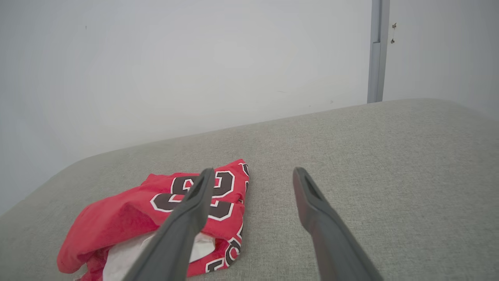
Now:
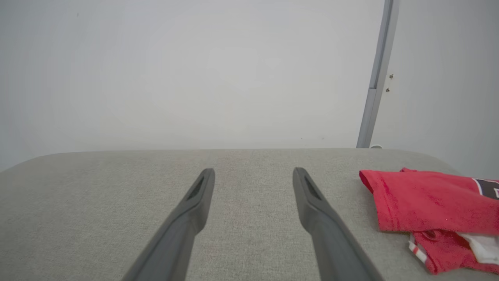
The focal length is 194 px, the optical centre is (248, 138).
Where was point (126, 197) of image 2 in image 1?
[156, 174]
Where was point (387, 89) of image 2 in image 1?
[392, 41]
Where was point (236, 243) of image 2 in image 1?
[252, 193]
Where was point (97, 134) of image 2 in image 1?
[123, 133]
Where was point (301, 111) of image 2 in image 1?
[306, 78]
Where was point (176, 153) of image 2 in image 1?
[194, 136]
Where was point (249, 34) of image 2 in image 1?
[242, 11]
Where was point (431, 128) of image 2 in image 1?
[445, 73]
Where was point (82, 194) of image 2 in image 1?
[120, 179]
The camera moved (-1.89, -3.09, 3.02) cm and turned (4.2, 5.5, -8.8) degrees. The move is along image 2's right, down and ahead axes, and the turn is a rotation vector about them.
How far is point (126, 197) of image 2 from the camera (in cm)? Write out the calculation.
In image 1: (156, 174)
Lens distortion: small
Without the rotation = (156, 174) rotated by (-4.2, -5.5, 8.8) degrees = (125, 174)
Shift in y = 174 - 197 = -23 px
Pixels from centre = 174 - 138 = 36 px
Depth = (focal length * move down - pixels from centre * move ahead) / shift = (194 * (-3.09) - 36 * 3.02) / (-23) = (-599.46 - 108.72) / (-23) = -708.18 / (-23) = 30.8 cm
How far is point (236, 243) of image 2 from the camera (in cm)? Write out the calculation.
In image 1: (252, 193)
Lens distortion: small
Without the rotation = (252, 193) rotated by (-4.2, -5.5, 8.8) degrees = (223, 207)
Shift in y = 207 - 243 = -36 px
Pixels from centre = 207 - 138 = 69 px
Depth = (focal length * move down - pixels from centre * move ahead) / shift = (194 * (-3.09) - 69 * 3.02) / (-36) = (-599.46 - 208.38) / (-36) = -807.84 / (-36) = 22.4 cm
